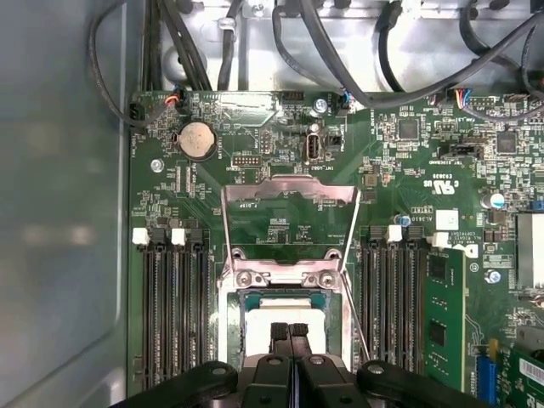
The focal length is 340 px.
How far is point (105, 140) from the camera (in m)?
0.173
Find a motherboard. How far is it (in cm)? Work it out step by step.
Pixel: (265, 193)
Edges: (131, 240), (538, 252)
Size in pixels = √((538 − 131)² + (252 − 240)²) = 407 px
Real size ≈ 22.0 cm
Distance from the camera = focal length × real size / size in pixels = 340 × 22.0 / 407 = 18.4 cm
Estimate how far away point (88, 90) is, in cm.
15.6
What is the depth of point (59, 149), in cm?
13.4
